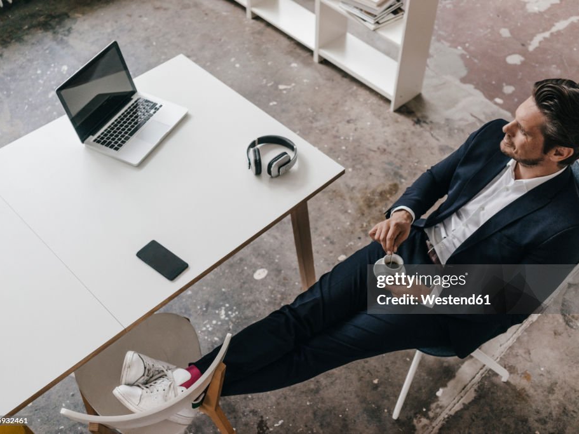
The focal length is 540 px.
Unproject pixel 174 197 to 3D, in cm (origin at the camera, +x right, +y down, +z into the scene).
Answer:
(-39, -6, 183)

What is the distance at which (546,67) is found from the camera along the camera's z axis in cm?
333

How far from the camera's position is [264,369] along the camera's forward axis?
71.5 inches

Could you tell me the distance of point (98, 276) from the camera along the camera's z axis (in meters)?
1.66

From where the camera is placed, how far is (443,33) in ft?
11.8

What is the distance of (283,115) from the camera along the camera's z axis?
3.19 m

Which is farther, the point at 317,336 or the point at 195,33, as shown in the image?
the point at 195,33

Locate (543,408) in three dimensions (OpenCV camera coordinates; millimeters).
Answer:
(1006, 757, 2123)

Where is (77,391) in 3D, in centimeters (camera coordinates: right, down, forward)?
(-86, 71, 222)

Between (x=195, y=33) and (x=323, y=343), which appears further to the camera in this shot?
(x=195, y=33)

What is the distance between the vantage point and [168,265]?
5.47 feet

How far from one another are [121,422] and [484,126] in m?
1.44

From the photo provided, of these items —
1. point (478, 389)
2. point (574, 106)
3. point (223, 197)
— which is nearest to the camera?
point (574, 106)

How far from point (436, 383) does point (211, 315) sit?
3.29ft

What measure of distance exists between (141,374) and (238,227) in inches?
21.0

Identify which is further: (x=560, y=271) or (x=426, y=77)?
(x=426, y=77)

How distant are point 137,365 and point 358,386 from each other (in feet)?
3.16

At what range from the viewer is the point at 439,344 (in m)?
1.83

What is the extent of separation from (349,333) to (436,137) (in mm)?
1615

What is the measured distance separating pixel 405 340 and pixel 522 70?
89.5 inches

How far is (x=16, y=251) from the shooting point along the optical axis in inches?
67.8

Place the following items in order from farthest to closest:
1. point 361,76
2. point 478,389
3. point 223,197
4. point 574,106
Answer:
point 361,76 → point 478,389 → point 223,197 → point 574,106

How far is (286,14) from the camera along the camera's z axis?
12.1 feet
